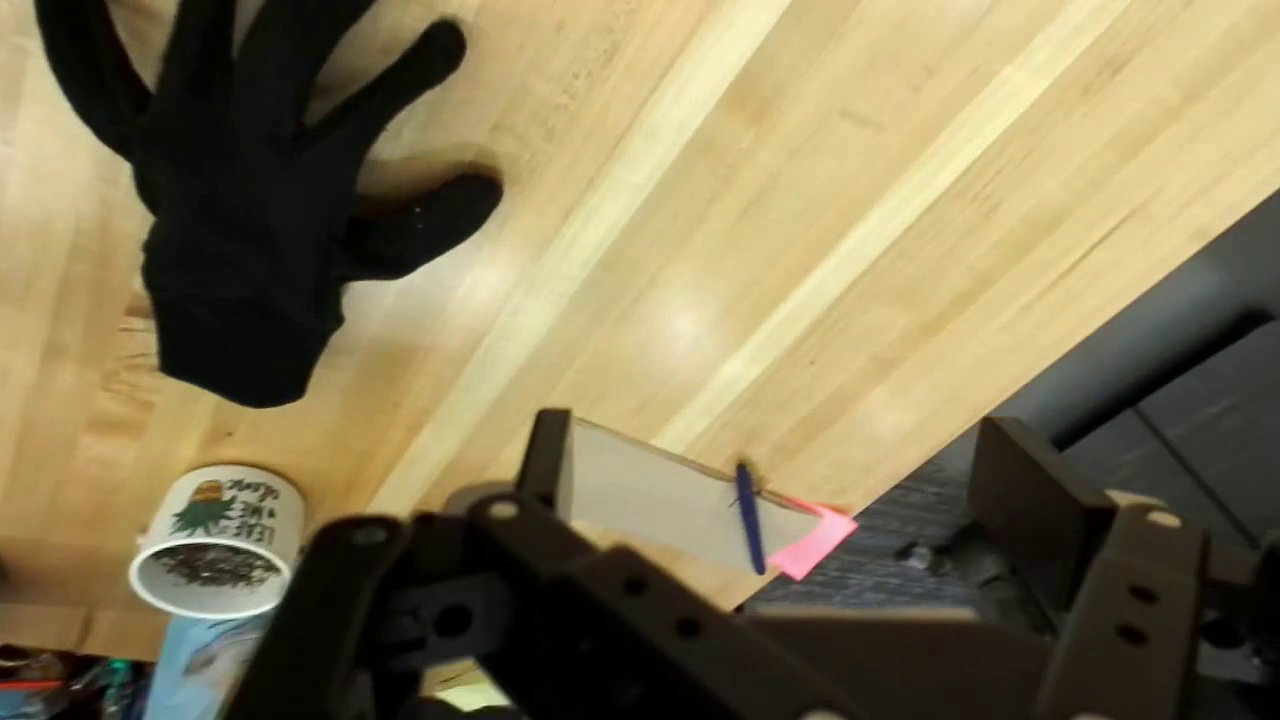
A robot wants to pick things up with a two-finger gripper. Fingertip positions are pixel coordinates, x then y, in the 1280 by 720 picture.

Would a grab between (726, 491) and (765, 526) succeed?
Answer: No

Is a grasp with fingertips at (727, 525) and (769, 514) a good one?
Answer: Yes

